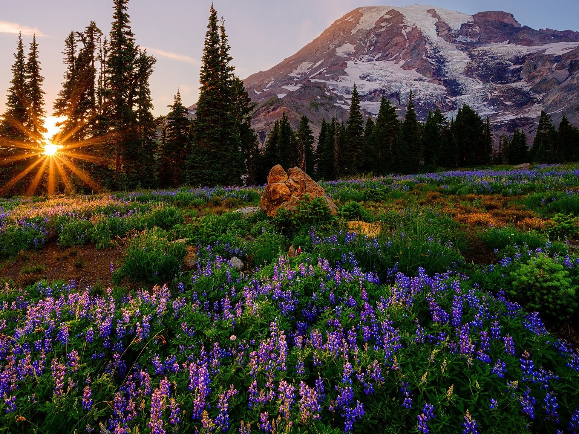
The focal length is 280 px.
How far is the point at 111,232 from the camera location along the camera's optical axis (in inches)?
258

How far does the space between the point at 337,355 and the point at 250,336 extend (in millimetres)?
843

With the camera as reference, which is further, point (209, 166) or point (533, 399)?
point (209, 166)

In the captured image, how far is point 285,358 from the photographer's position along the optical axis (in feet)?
7.91

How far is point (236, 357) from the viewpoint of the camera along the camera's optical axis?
2518 mm

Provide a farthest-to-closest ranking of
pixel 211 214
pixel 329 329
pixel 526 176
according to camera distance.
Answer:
pixel 526 176, pixel 211 214, pixel 329 329

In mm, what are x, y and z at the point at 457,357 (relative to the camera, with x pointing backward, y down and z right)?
(-2555, 1172, 1360)

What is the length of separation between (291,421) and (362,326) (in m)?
1.23

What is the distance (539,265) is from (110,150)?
94.9 ft

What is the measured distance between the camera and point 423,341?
2.75 m

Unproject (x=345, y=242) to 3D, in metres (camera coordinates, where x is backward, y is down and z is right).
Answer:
(-5.11, 0.45, 0.92)

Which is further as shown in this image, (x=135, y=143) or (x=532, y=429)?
(x=135, y=143)

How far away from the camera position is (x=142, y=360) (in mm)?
2421

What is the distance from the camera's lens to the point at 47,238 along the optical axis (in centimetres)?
624

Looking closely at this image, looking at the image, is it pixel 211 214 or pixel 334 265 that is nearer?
pixel 334 265

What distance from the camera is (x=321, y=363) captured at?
2.48 meters

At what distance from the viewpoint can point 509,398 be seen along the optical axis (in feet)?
7.27

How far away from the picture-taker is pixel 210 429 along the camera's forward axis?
183 centimetres

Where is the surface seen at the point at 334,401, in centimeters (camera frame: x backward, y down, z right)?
(-213, 136, 31)

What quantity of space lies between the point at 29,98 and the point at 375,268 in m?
45.0

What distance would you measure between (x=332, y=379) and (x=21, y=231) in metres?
7.79

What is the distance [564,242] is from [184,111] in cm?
3837

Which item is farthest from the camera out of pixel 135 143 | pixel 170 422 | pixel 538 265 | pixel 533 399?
pixel 135 143
